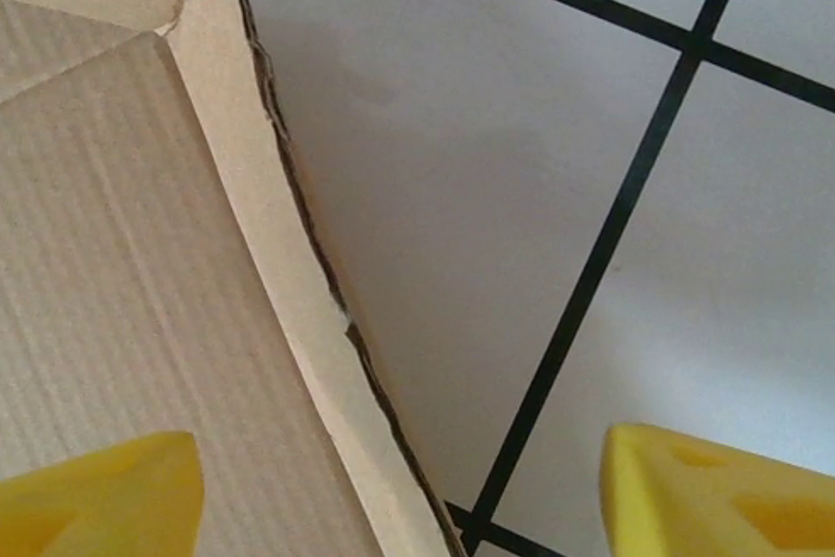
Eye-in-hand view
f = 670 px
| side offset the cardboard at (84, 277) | 6.4 cm left |
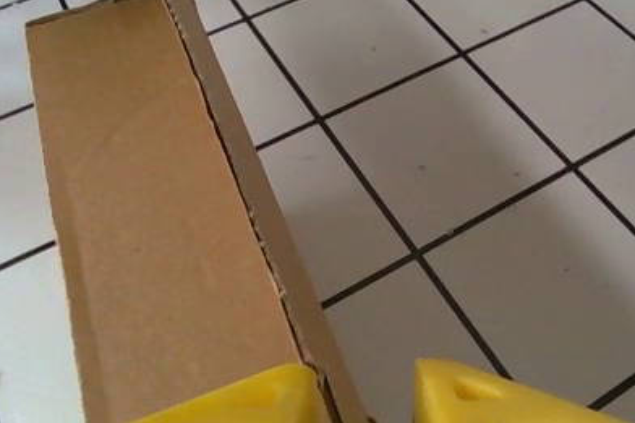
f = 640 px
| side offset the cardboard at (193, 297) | 3.6 cm left |
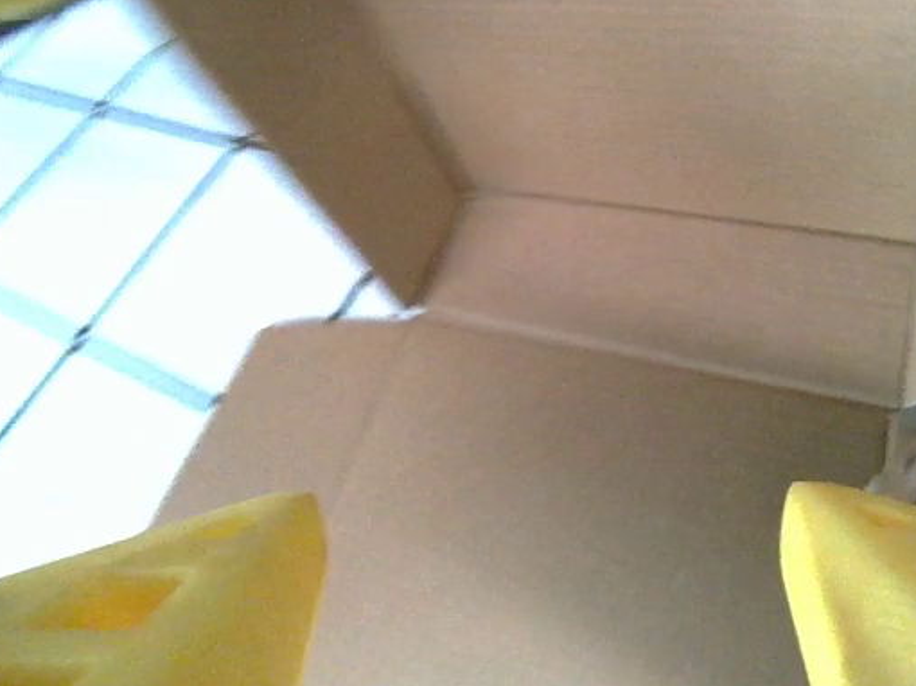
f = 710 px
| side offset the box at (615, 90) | 1.9 cm right |
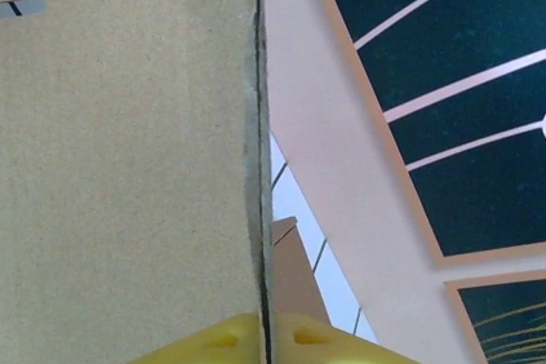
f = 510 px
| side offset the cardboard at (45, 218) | 8.7 cm left |
